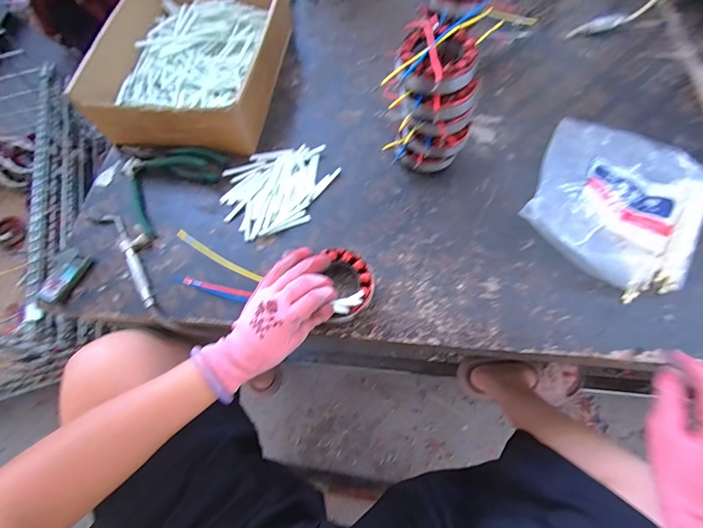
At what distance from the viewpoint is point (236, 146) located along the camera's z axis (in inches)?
19.42

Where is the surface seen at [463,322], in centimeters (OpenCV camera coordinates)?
(13.3, 7.0, 40.5)

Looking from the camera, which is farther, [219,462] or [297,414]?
[297,414]

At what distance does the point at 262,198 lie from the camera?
0.476 m

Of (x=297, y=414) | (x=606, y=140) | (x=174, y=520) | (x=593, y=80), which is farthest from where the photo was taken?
(x=297, y=414)

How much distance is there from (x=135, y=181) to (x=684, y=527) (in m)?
0.701

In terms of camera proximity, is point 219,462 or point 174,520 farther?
point 219,462

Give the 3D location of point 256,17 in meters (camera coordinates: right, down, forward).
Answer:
(-0.166, -0.433, 0.599)

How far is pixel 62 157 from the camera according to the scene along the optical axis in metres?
0.876

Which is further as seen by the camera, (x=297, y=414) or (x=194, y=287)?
(x=297, y=414)

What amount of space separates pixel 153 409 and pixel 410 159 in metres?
0.423

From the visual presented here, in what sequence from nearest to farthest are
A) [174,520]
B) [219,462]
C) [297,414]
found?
1. [174,520]
2. [219,462]
3. [297,414]

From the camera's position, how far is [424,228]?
45.9cm

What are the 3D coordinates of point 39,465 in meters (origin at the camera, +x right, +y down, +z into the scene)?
(-0.252, 0.162, 0.275)

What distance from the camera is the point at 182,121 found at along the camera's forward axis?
0.456 meters

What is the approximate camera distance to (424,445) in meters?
0.850

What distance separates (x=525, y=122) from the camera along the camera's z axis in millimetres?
528

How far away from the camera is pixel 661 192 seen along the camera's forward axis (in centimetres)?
44.8

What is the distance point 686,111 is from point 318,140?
0.562 metres

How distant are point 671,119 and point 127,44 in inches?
33.30

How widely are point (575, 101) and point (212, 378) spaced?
0.648 metres

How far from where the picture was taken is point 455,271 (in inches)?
17.05

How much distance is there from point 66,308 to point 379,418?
2.314ft
